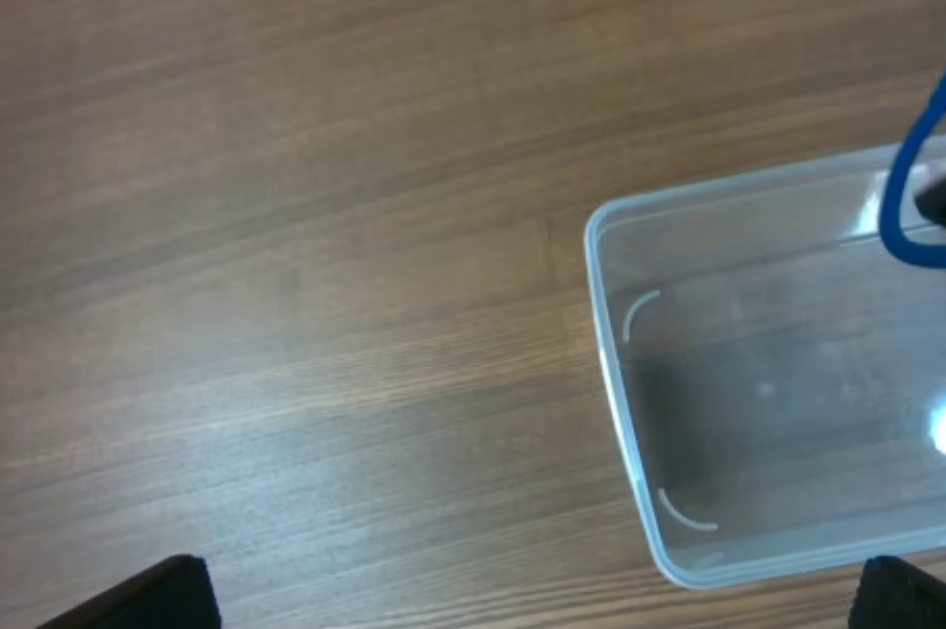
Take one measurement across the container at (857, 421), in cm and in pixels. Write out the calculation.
Actual size ≈ 24.6 cm
Opposite edges: (872, 151), (945, 544)
Size in the image = √((945 − 872)² + (544 − 151)²) = 400 px
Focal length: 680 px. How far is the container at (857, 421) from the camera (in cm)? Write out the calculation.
Distance = focal length × actual size / size in the image = 680 × 24.6 / 400 = 41.8 cm
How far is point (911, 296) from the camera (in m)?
0.413
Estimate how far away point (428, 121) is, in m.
0.464
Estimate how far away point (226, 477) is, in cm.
41.0
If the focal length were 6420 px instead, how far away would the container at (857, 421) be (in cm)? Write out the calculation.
Distance = focal length × actual size / size in the image = 6420 × 24.6 / 400 = 394.8 cm
